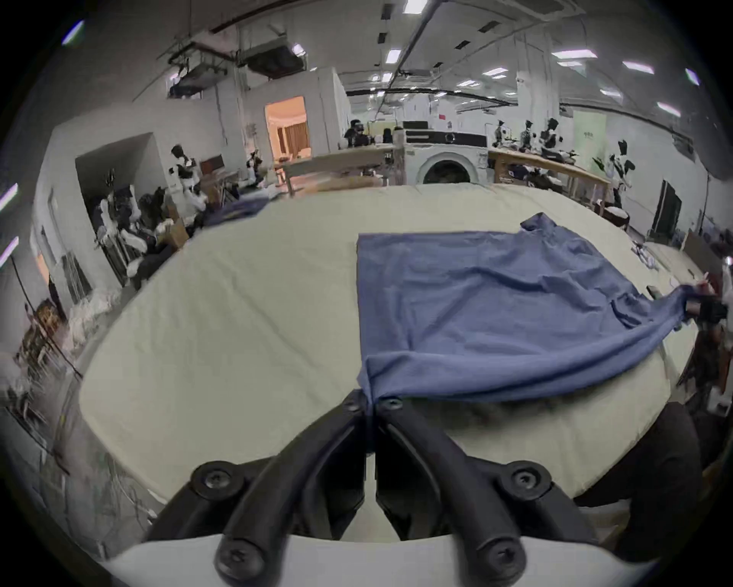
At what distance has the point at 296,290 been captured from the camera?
36.6 cm

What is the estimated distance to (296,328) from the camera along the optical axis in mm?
298

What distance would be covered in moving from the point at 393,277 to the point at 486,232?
0.28 metres

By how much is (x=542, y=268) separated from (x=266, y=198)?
116.1cm

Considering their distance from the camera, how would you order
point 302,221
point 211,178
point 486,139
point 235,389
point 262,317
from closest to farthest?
1. point 235,389
2. point 262,317
3. point 302,221
4. point 486,139
5. point 211,178

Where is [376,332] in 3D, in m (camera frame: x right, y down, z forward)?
(0.012, 0.049, 0.278)

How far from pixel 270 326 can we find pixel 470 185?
1044 mm

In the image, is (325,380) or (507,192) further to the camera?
(507,192)

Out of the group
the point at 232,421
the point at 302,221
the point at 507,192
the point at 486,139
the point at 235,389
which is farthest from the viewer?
the point at 486,139

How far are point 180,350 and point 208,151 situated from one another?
6.01m

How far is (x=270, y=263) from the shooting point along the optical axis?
0.45 meters

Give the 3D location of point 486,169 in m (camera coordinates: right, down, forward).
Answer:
(0.832, -0.868, 1.212)

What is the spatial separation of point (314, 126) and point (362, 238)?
20.390 ft

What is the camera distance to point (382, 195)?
31.79 inches

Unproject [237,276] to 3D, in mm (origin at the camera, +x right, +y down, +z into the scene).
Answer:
(-289, -40, 429)

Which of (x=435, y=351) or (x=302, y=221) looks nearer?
(x=435, y=351)

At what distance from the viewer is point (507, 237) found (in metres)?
0.42

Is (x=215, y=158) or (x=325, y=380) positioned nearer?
(x=325, y=380)

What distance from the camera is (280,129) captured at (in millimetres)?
4785

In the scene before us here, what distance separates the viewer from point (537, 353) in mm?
211

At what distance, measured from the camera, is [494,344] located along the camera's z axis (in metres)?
0.23

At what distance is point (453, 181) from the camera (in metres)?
1.32

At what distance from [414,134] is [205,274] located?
1.34 m
